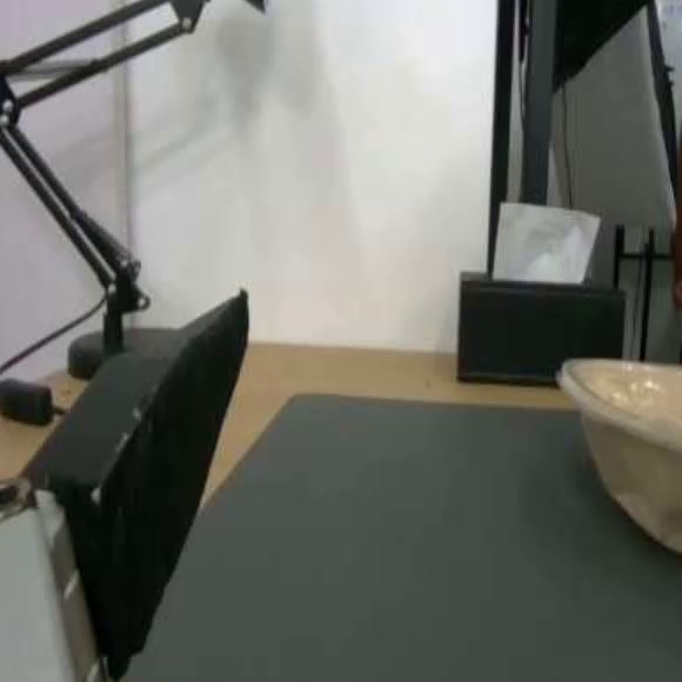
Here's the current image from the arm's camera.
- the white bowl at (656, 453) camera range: 31.6 cm
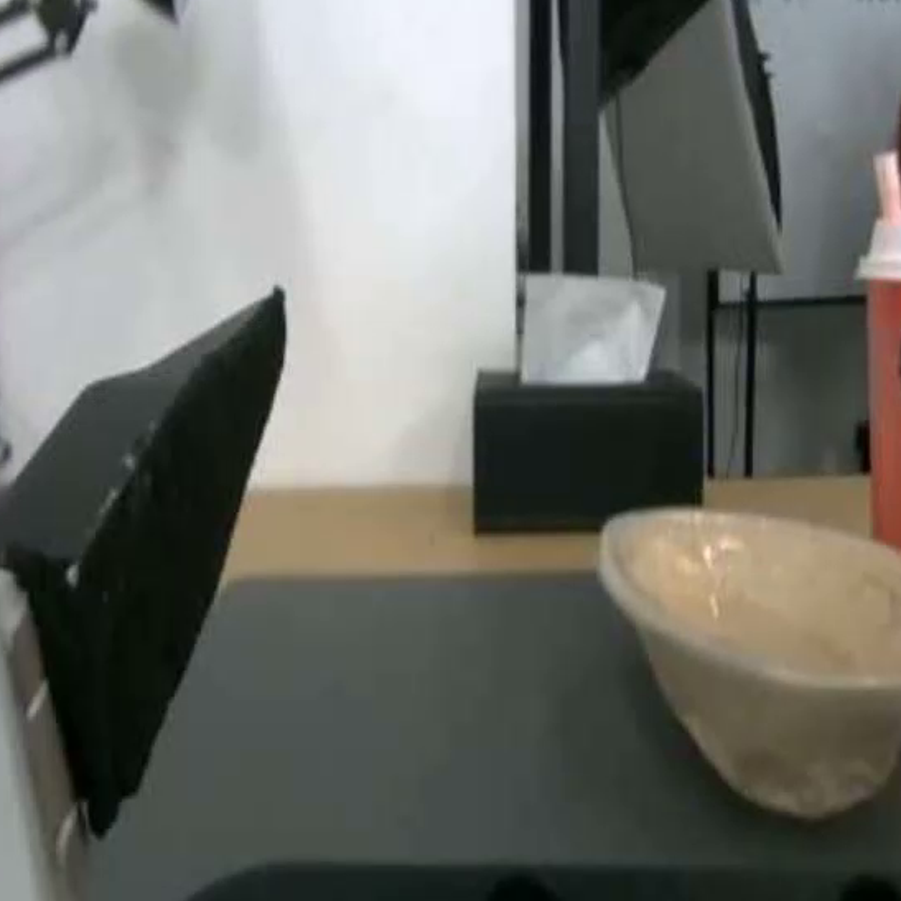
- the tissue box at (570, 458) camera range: 67.1 cm
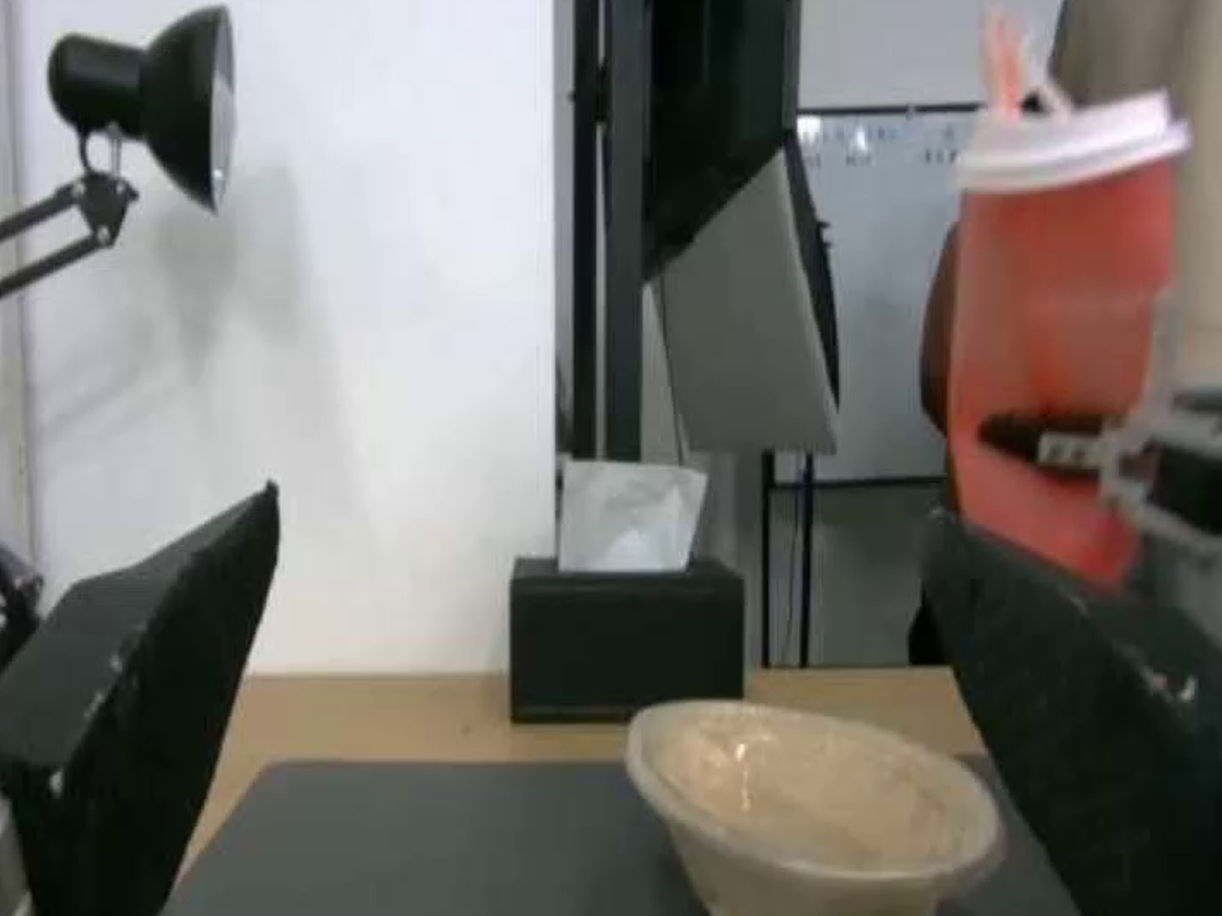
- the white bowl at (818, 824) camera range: 43.9 cm
